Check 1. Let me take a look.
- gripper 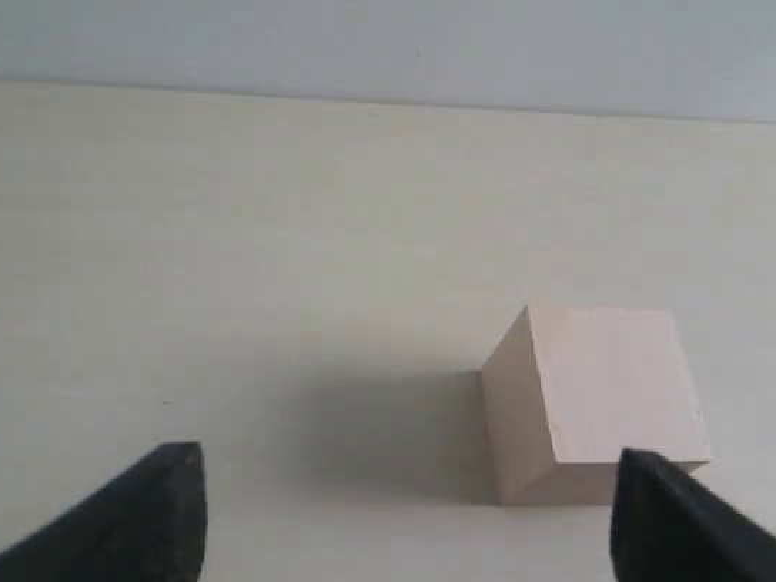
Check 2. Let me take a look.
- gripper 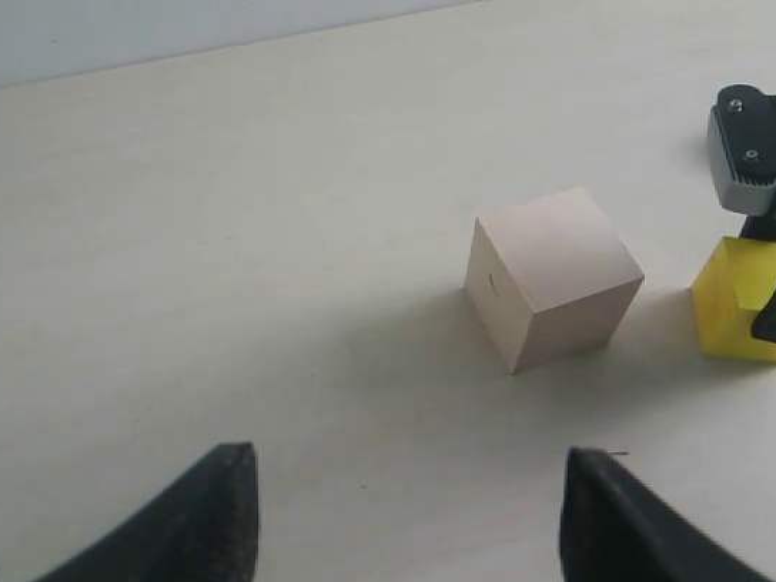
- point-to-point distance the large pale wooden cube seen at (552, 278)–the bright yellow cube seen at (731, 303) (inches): 5
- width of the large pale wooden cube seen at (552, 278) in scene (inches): 4
